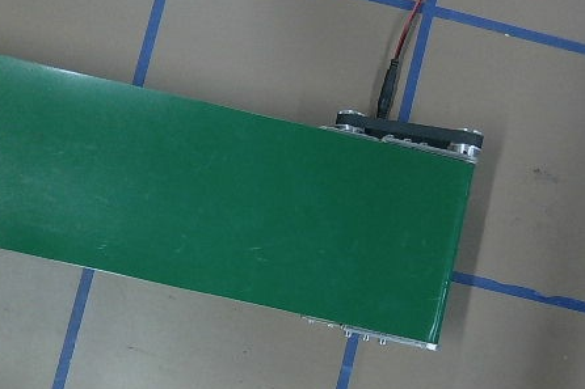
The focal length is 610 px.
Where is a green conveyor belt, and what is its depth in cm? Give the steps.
Pixel: (29, 159)
Opposite edges: (146, 279), (187, 99)
Apparent size = √((187 - 146)² + (279 - 99)²) = 185 px
Physical size ≈ 14.5 cm
Depth = focal length × physical size / apparent size = 610 × 14.5 / 185 = 47.8 cm
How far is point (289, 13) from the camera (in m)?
0.559
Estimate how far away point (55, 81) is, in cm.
47.2
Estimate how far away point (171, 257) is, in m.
0.469
